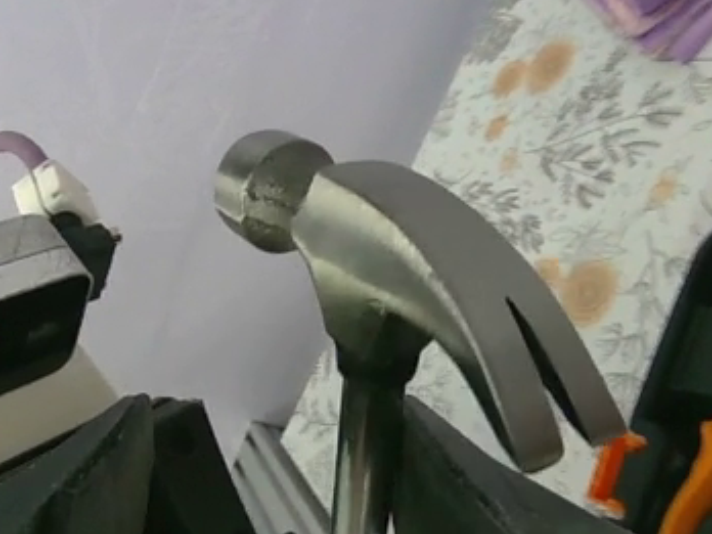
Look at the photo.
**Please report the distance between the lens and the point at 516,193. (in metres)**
0.547 m.

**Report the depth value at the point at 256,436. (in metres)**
0.737 m.

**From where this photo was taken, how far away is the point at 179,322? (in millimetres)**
697 mm.

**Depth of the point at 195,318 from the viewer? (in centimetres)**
70.1 cm.

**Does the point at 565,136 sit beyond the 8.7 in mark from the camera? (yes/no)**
Yes.

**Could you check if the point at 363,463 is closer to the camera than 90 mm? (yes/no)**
No.

